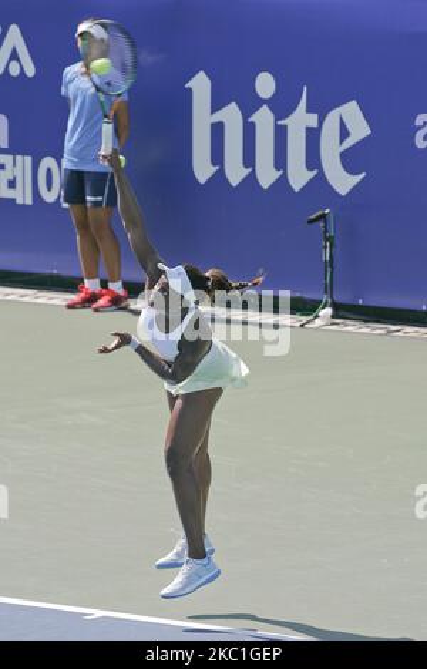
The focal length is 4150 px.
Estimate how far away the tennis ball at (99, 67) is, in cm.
2446.1
